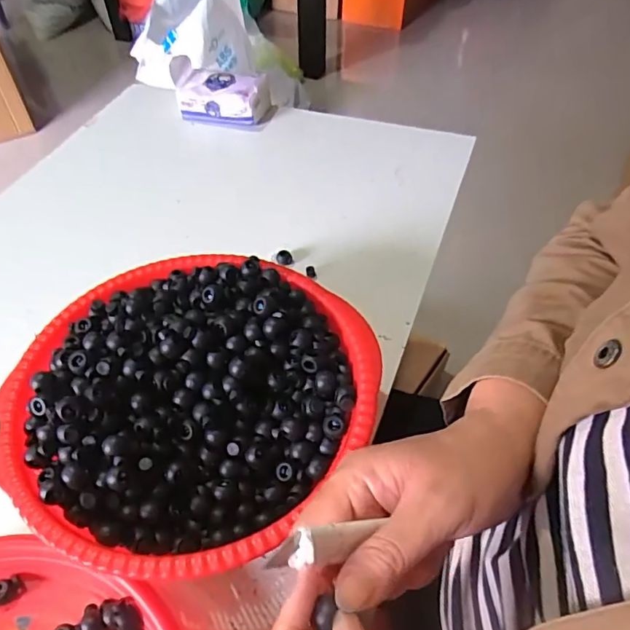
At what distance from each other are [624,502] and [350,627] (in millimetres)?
109

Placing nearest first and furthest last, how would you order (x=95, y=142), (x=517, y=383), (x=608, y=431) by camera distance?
(x=608, y=431) → (x=517, y=383) → (x=95, y=142)

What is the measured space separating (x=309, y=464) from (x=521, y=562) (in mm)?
129

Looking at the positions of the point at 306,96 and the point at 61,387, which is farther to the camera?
the point at 306,96

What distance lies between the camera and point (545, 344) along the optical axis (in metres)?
0.29

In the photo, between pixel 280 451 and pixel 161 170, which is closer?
pixel 280 451

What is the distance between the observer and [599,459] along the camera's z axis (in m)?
0.20

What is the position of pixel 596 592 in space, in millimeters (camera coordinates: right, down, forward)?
(94, 93, 175)

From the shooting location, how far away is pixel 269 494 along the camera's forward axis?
1.046 ft

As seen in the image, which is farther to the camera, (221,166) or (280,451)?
(221,166)

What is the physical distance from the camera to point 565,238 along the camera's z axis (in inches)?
14.44

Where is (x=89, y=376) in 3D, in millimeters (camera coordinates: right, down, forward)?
(-143, 39, 315)

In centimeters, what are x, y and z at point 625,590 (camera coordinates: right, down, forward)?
(9.9, 8.9, 16.9)

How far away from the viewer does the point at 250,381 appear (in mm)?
335

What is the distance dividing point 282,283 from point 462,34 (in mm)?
2297

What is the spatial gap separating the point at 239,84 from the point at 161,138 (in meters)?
0.13

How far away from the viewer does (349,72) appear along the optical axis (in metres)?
2.10

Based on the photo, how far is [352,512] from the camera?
23.0 centimetres

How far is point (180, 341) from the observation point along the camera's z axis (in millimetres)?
331

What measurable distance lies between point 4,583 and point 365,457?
258 mm

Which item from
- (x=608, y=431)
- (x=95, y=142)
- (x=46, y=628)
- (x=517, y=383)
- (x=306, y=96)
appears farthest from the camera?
(x=306, y=96)

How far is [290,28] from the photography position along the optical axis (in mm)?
2445

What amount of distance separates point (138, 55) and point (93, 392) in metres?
1.38
